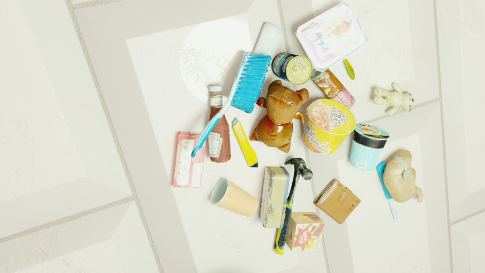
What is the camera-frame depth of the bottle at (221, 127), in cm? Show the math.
Edges: (215, 84), (219, 162)
Real span across the line of sight ≈ 21.0 cm
Span in the image = √((219 - 215)² + (162 - 84)²) = 78 px
Focal length ≈ 400 px
Depth = focal length × real span / span in the image = 400 × 21.0 / 78 = 107.7 cm
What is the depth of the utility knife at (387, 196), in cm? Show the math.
Edges: (380, 161), (393, 218)
Real span across the line of sight ≈ 19.7 cm
Span in the image = √((393 - 380)² + (218 - 161)²) = 58 px
Depth = focal length × real span / span in the image = 400 × 19.7 / 58 = 135.9 cm
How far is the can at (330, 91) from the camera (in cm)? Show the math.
Edges: (315, 69), (350, 108)
Real span across the line of sight ≈ 15.1 cm
Span in the image = √((350 - 315)² + (108 - 69)²) = 52 px
Depth = focal length × real span / span in the image = 400 × 15.1 / 52 = 116.2 cm
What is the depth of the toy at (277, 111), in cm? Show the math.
Edges: (288, 87), (268, 146)
Real span across the line of sight ≈ 16.9 cm
Span in the image = √((288 - 268)² + (146 - 87)²) = 62 px
Depth = focal length × real span / span in the image = 400 × 16.9 / 62 = 109.0 cm
